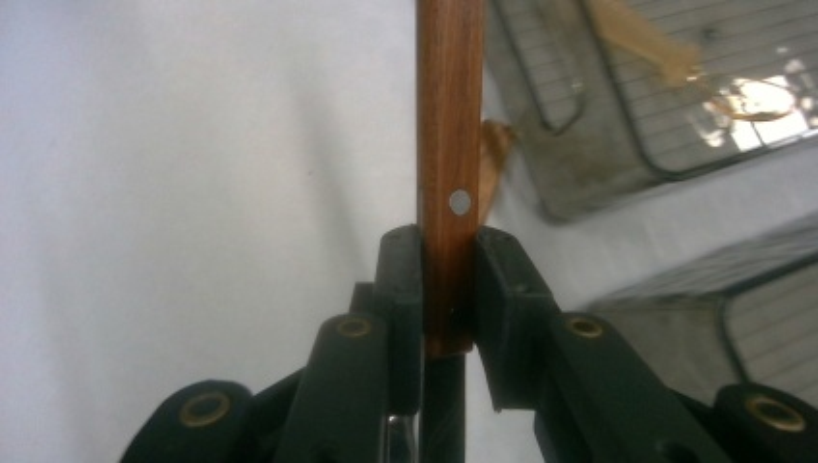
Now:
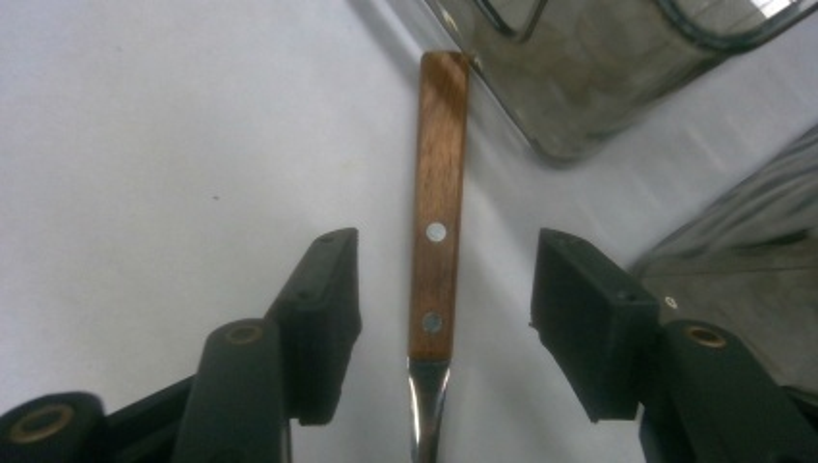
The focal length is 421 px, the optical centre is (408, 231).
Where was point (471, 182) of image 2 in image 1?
[494, 218]
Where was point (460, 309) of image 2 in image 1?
hidden
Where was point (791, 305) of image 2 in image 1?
[671, 332]
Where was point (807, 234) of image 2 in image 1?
[688, 292]
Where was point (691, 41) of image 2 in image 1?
[649, 167]
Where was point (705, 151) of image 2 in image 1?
[654, 241]
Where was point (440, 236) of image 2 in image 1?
hidden
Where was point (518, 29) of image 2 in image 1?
[554, 127]
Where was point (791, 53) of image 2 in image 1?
[723, 193]
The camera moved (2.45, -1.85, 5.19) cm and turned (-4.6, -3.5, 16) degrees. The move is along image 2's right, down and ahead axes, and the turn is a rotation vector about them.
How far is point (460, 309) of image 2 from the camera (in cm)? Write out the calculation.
Match in image 1: hidden, so can't triangulate
Depth by eye ~ 13.7 cm
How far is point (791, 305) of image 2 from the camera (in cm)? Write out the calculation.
Match in image 1: (671, 332)
Lens distortion: small
With the camera's turn undone = (671, 332) rotated by (4.6, 3.5, -16) degrees = (719, 219)
Disparity in y = 219 - 305 = -86 px
Pixels from centre = 219 - 231 = -12 px
Depth = (focal length * move down - pixels from centre * move ahead) / disparity = (421 * (-1.85) - (-12) * 5.19) / (-86) = (-778.85 - (-62.28)) / (-86) = -716.57 / (-86) = 8.3 cm
